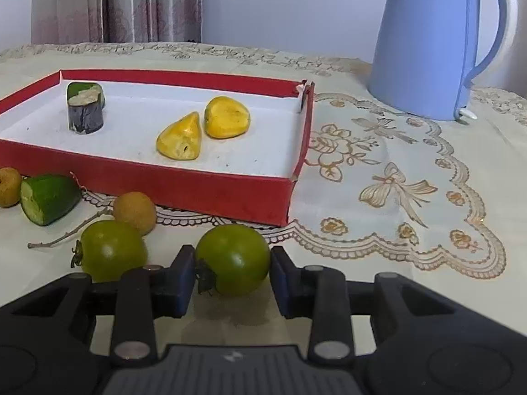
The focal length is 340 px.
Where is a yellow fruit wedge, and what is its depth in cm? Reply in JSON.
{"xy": [180, 141], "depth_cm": 26.0}
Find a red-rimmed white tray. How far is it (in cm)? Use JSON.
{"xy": [243, 178], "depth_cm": 19.1}
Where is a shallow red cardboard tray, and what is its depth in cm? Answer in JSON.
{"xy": [256, 199], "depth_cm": 19.8}
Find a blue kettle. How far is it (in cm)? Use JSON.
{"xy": [423, 69], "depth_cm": 36.9}
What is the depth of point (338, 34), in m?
1.095
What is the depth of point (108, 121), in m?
0.331
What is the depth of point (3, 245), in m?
0.179
